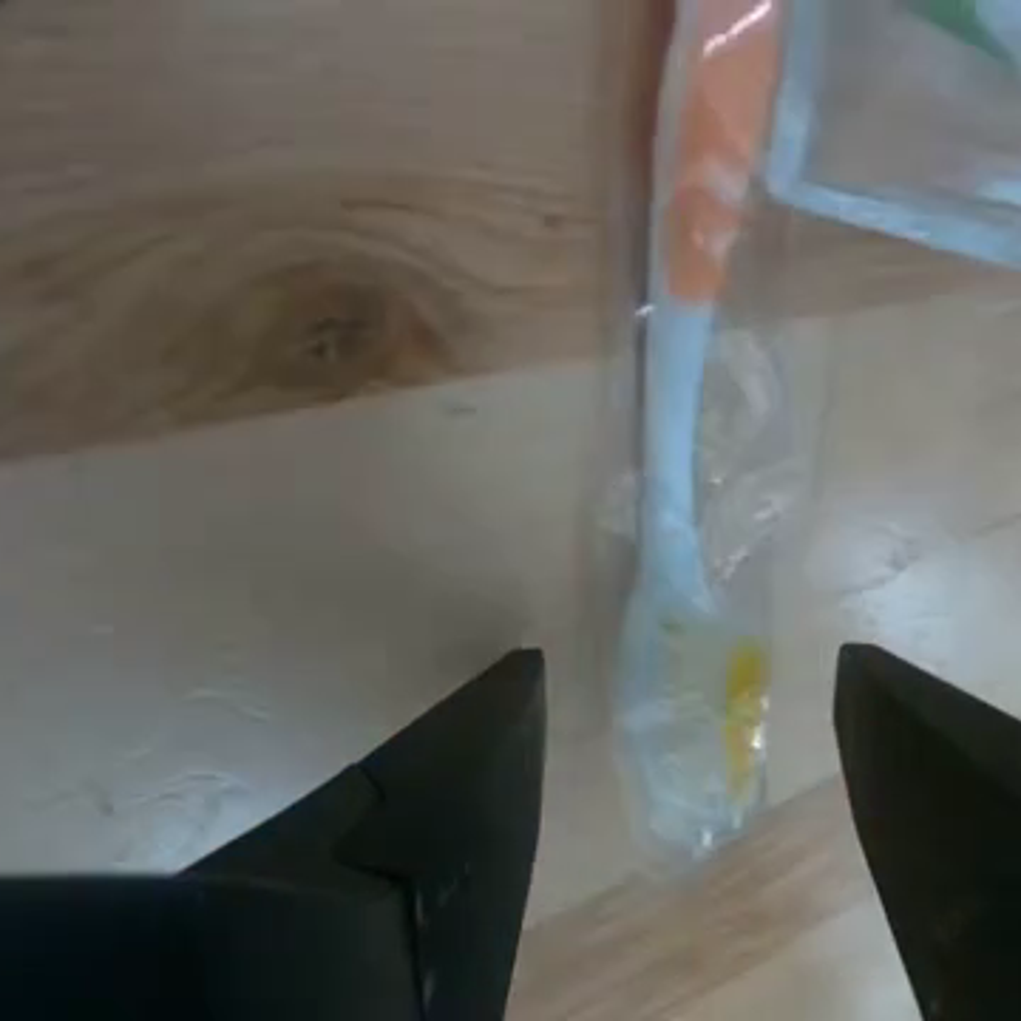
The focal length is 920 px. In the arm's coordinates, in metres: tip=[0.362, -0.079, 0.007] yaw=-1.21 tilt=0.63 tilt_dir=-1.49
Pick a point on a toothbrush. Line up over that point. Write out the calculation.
Toothbrush: pixel (690, 662)
Where the gripper would land: (633, 621)
Error right in the picture ≈ 0.009 m
Error up in the picture ≈ -0.011 m
Picture right, in the arm's axes = (cos(yaw), sin(yaw)) = (cos(-1.21), sin(-1.21)) = (0.353, -0.936)
Picture up, in the arm's axes = (-sin(yaw), cos(yaw)) = (0.936, 0.353)
Move = error right × picture right + error up × picture up = 0.009 × (0.353, -0.936) + (-0.011) × (0.936, 0.353) = (-0.007, -0.012) m
Goal = tip + move = (0.362, -0.079) + (-0.007, -0.012) = (0.355, -0.091) m
Length of the move = √((-0.007)² + (-0.012)²) = 0.014 m
Lined up already (within 0.02 m)? 0.014 < 0.02, so yes
